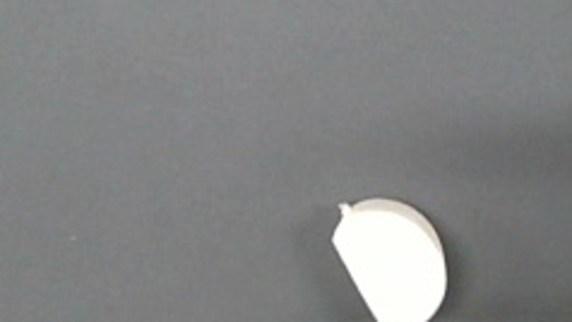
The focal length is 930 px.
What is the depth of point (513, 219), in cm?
45.4
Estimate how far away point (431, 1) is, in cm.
42.3
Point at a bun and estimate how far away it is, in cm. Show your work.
Location: (390, 265)
Opposite edges: (361, 200), (430, 320)
Span in the image = √((430 - 361)² + (320 - 200)²) = 138 px
Physical span ≈ 6.8 cm
Depth = focal length × physical span / span in the image = 930 × 6.8 / 138 = 45.8 cm
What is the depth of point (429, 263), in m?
0.438
